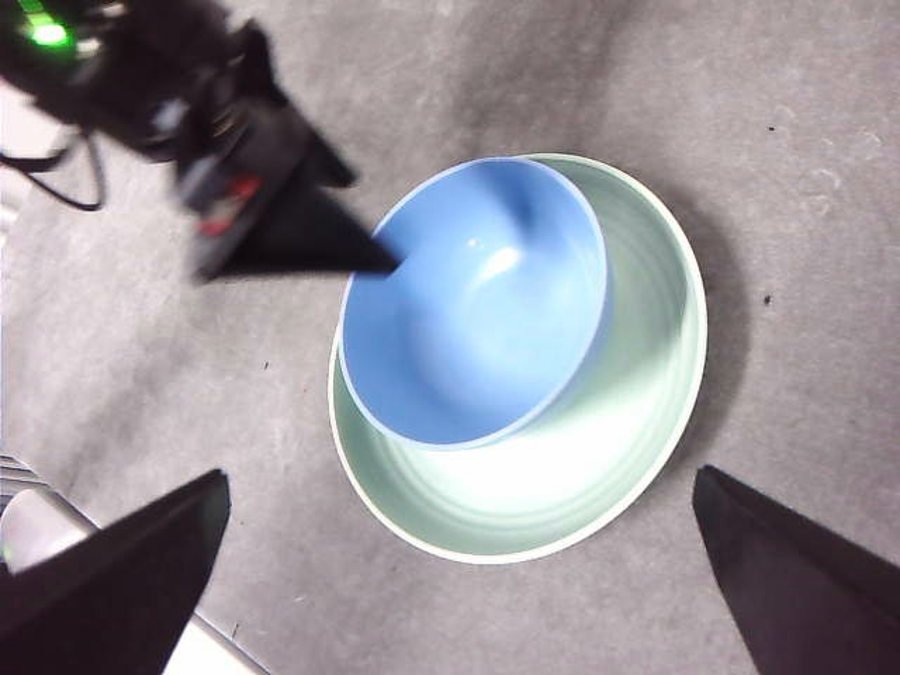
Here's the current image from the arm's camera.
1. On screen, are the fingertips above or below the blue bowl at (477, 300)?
The fingertips appear below the blue bowl at (477, 300) in the photo.
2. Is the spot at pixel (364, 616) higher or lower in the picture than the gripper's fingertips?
In the picture, the spot at pixel (364, 616) appears lower than the gripper's fingertips.
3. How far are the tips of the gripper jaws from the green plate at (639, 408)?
I estimate 17.6cm.
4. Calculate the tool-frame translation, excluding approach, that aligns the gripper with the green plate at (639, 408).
You'd move 7.8cm to the right and 6.0cm down.
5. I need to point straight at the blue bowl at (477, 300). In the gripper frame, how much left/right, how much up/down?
The gripper should go 0.8cm to the right and 3.4cm down.
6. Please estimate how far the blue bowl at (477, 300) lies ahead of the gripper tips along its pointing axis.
Approximately 22.2cm.
